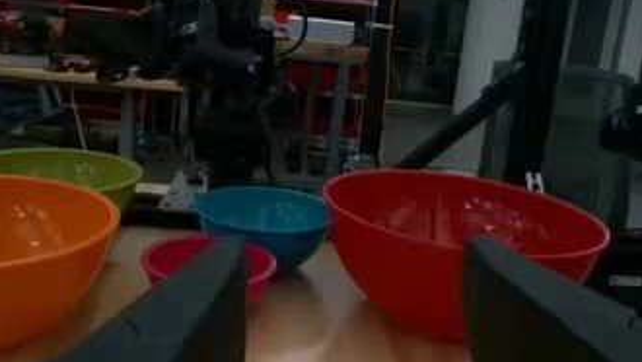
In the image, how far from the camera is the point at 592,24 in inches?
200.33

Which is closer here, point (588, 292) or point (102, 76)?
point (588, 292)

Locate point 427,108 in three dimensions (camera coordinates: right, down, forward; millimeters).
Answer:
(879, -609, 5236)

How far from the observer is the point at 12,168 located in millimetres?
692

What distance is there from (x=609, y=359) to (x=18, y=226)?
1.890 feet

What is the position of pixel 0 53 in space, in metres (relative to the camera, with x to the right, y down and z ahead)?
(-1.489, -0.593, 2.877)

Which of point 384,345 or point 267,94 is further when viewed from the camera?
point 267,94

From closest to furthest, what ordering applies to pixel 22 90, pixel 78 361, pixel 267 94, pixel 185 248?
pixel 78 361 < pixel 185 248 < pixel 267 94 < pixel 22 90

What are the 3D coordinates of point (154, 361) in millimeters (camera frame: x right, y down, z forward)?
(-17, 18, 65)

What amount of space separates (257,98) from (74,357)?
667 millimetres

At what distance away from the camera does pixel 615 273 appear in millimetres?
814

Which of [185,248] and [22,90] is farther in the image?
[22,90]

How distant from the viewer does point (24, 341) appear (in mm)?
474

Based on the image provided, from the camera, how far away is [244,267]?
0.324ft

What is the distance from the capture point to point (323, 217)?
2.170 feet

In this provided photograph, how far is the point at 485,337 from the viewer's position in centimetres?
9.6

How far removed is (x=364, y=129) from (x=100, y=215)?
3.566 metres

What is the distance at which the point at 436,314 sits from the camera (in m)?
0.515

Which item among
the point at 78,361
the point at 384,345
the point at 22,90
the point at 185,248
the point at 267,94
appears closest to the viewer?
the point at 78,361

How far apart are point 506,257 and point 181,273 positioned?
0.048 m

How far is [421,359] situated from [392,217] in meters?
0.178

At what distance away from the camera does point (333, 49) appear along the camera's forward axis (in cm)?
256.1

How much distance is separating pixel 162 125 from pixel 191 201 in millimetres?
2989
